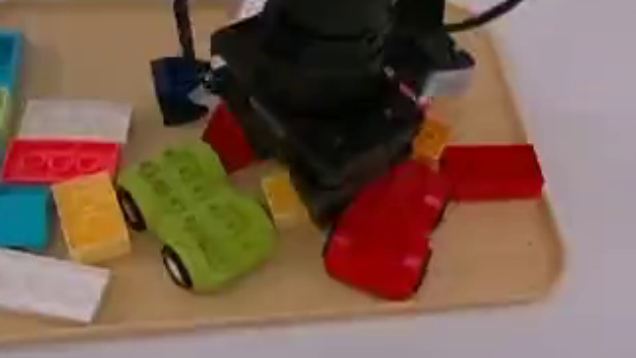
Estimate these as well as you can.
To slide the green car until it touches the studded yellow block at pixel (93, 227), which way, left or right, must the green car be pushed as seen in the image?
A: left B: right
A: left

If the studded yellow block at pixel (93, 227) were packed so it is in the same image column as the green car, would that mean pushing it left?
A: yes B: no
B: no

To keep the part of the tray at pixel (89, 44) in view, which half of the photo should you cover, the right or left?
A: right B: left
A: right

